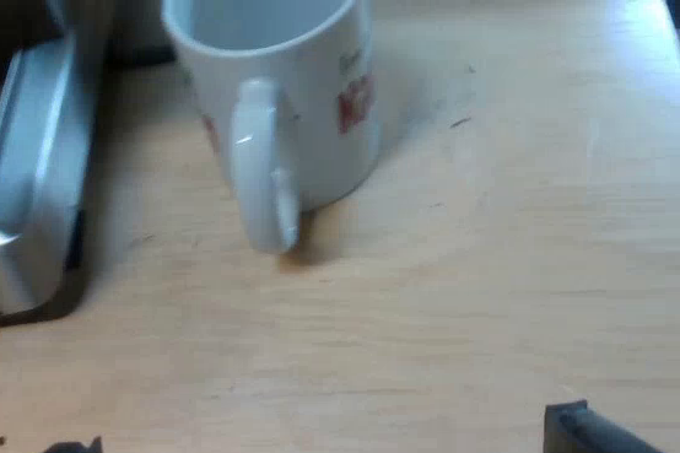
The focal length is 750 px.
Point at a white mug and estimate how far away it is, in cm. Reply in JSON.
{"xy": [280, 98], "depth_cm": 29.1}
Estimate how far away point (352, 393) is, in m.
0.303
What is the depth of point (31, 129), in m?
0.341
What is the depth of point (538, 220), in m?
0.332
